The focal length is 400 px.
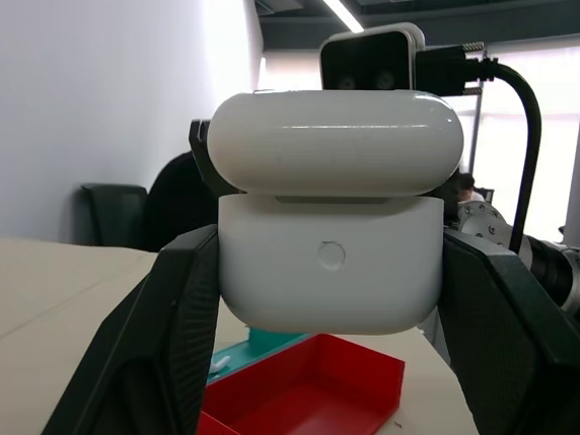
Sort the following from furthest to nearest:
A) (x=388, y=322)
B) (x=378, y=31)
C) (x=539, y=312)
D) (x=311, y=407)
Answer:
(x=311, y=407), (x=378, y=31), (x=388, y=322), (x=539, y=312)

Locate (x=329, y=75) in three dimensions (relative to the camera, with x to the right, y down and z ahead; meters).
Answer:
(0.019, -0.070, 0.196)

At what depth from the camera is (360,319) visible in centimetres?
8.6

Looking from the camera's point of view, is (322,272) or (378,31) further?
(378,31)

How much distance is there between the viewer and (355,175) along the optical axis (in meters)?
0.076

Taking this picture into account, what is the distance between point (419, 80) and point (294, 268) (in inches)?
5.24

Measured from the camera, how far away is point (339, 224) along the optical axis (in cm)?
8.6

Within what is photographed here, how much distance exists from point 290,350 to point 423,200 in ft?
0.851

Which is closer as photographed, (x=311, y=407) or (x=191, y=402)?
(x=191, y=402)

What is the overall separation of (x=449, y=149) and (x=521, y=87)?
5.27 inches

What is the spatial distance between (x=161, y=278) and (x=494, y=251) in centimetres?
6.3

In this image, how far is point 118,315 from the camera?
6.7 centimetres

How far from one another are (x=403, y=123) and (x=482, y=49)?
5.56 inches

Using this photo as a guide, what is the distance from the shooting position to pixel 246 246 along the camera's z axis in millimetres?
88

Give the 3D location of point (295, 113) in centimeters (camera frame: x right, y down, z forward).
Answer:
(0.1, -2.0, 7.7)

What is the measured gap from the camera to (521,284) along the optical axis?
67 mm

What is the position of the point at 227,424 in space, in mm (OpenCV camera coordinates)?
(-43, 141, 273)

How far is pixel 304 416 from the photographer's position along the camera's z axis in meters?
0.300

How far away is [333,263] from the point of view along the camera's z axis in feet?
0.284

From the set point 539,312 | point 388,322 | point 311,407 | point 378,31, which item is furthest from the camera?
point 311,407

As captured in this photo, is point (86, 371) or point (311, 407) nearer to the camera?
point (86, 371)

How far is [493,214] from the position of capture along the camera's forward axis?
26.4 cm
